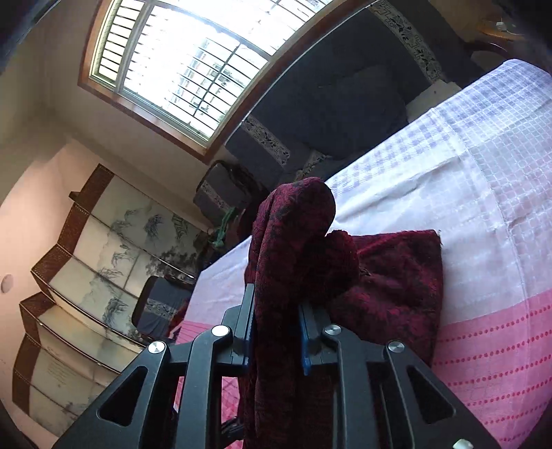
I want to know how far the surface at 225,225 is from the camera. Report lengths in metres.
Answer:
Around 1.415 metres.
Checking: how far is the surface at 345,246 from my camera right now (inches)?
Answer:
It's 4.4 inches away.
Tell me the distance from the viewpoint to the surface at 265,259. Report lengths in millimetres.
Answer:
The depth is 96 millimetres.
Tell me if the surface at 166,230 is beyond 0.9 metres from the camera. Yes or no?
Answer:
yes
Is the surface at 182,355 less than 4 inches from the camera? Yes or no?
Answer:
yes
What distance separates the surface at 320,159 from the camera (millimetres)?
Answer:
Somewhere near 1118 millimetres.
